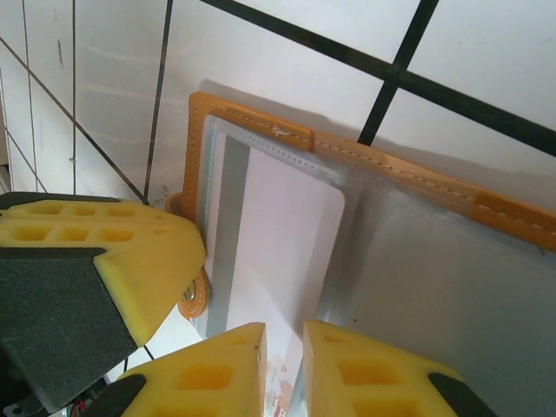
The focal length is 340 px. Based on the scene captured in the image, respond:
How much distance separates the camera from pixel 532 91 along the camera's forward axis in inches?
2.46

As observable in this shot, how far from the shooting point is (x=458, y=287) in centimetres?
7.3

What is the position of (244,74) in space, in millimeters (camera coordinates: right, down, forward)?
(-11, -45, 112)

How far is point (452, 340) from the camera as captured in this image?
75mm

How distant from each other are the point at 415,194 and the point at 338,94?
0.033m

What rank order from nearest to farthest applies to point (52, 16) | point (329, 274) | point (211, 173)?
point (329, 274), point (211, 173), point (52, 16)

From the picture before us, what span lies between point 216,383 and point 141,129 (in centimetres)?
13.3

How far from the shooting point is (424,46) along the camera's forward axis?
74 mm

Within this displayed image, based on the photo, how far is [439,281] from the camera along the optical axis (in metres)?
0.075

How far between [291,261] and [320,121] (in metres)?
0.040

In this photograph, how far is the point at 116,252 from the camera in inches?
3.93

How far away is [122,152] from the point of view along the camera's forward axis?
18.6 centimetres

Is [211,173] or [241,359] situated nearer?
[241,359]

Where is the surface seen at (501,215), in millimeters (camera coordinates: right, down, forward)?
(44, 1, 66)

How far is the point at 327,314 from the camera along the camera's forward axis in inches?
3.80

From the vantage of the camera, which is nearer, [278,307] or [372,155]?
[372,155]

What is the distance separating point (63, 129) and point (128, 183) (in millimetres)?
102

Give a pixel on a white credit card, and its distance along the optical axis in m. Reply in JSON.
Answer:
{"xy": [278, 252], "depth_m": 0.102}
